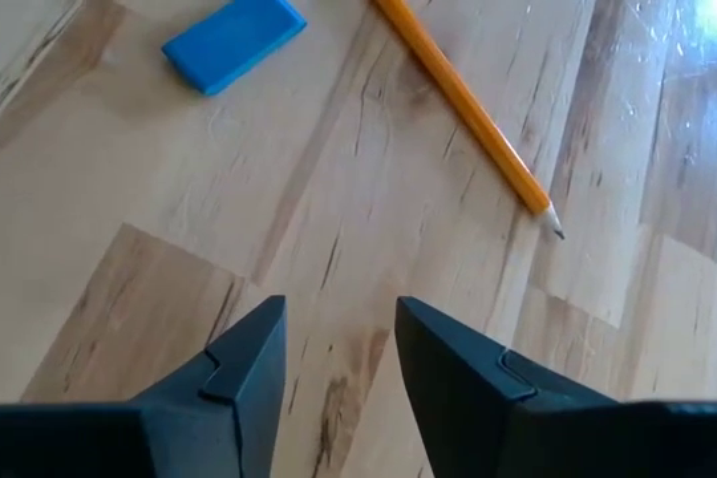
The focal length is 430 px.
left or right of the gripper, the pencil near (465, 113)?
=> Right
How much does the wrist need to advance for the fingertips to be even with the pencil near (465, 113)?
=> 7.0 cm
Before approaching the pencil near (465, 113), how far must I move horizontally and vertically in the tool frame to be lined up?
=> 4.8 cm right, 4.3 cm up
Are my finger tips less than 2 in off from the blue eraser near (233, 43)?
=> No
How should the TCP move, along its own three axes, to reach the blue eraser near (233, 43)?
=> 3.4 cm left, 6.6 cm up, 5.3 cm forward
